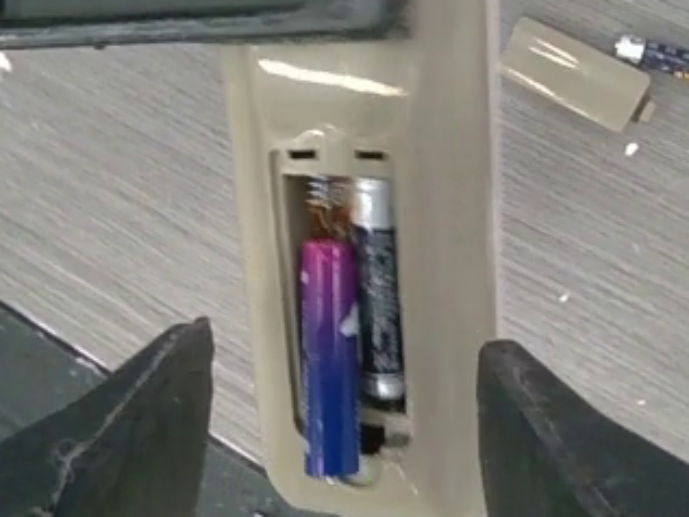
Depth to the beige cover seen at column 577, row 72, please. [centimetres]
Approx. 35.1 centimetres
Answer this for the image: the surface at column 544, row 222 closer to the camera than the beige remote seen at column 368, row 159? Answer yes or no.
No
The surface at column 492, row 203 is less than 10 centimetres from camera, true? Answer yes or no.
No
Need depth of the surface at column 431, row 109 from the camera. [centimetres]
Approx. 15.6 centimetres
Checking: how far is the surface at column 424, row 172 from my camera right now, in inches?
Approx. 6.3 inches
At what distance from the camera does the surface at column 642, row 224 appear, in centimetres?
Approx. 35.4 centimetres
